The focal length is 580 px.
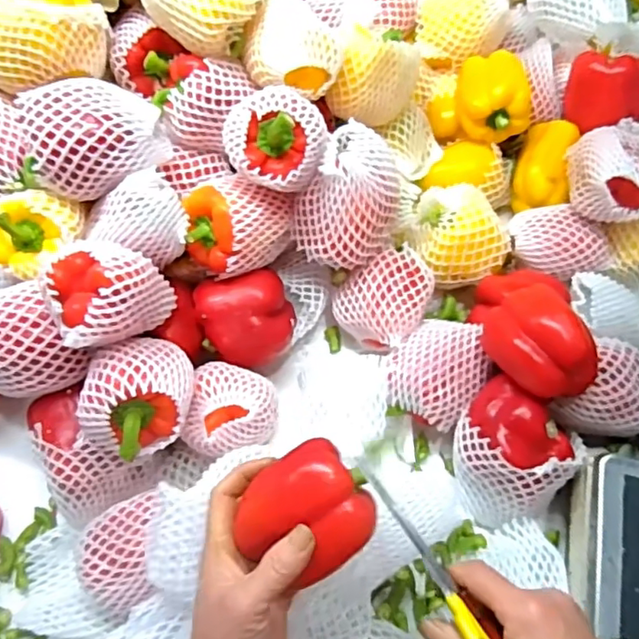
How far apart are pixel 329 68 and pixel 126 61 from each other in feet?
0.678

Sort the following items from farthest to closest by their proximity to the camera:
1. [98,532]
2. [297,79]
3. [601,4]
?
[601,4] → [297,79] → [98,532]

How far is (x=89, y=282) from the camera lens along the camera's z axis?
468 mm

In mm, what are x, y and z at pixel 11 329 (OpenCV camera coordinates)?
(-260, 8, 495)

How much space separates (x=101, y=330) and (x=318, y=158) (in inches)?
9.39

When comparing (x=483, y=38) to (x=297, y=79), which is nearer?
(x=297, y=79)

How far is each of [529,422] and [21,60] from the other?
0.556 metres

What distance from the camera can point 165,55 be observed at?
58.7cm

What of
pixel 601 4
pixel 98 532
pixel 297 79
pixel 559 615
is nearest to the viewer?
pixel 559 615

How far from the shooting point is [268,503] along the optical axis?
38.5 centimetres

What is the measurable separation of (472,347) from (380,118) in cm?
26.2

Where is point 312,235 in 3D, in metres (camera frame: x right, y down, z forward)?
(-0.006, -0.081, 0.556)

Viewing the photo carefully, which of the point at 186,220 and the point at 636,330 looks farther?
the point at 636,330

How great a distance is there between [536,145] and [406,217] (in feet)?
0.580

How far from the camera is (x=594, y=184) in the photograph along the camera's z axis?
22.10 inches

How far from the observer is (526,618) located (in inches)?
13.85

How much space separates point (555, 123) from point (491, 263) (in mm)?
193

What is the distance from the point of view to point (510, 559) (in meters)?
0.496

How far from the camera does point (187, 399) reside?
509 mm

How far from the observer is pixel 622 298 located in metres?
0.575

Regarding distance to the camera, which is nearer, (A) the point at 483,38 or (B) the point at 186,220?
(B) the point at 186,220

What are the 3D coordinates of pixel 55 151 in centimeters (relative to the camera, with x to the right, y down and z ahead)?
(-22.4, -14.3, 49.4)

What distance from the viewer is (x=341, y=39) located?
565mm
